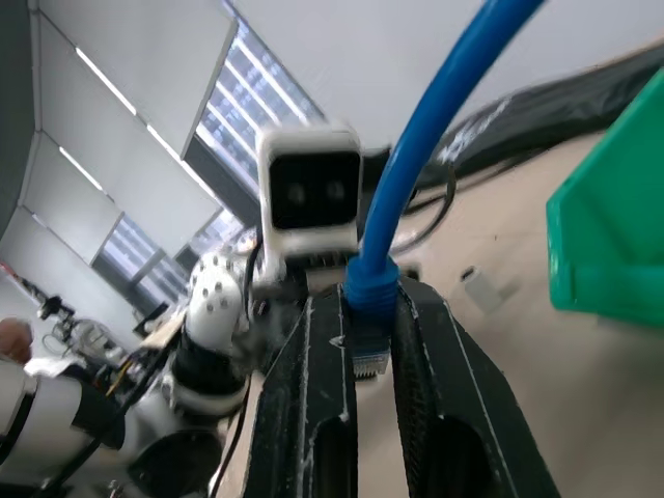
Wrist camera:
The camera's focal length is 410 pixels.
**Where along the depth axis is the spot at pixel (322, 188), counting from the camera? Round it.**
It's about 19 centimetres away.

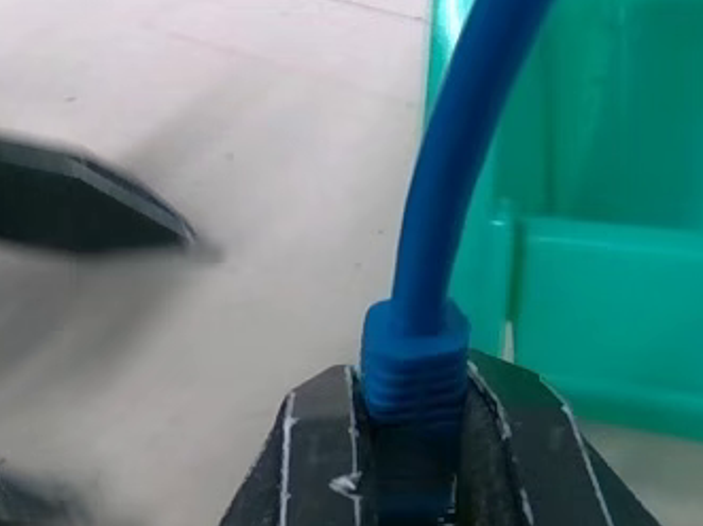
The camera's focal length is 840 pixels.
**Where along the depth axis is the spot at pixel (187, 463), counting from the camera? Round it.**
It's about 14 centimetres away.

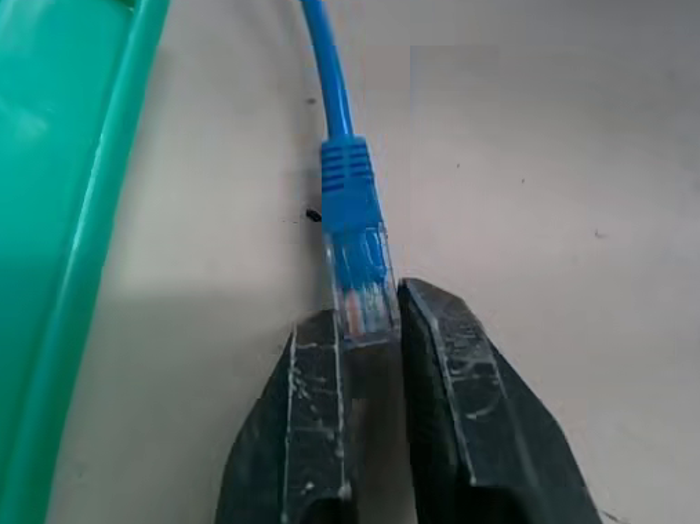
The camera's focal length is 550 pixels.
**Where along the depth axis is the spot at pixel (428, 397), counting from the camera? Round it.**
It's about 7 centimetres away.

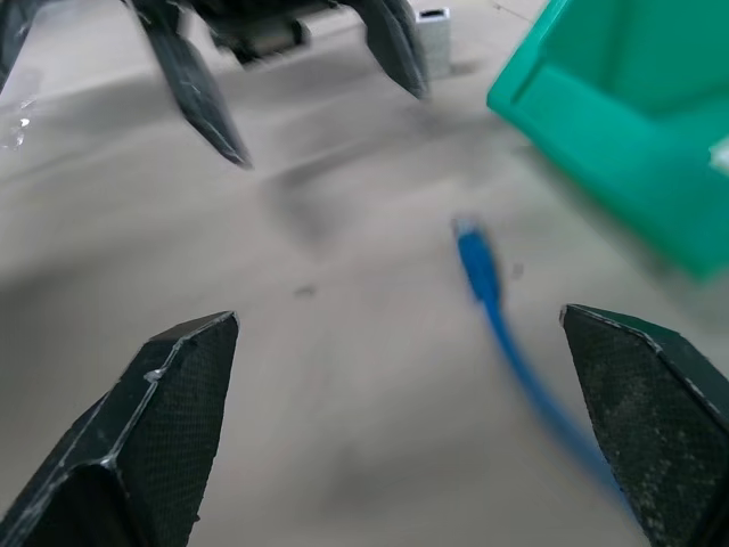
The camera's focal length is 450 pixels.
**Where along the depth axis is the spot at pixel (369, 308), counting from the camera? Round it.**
It's about 15 centimetres away.

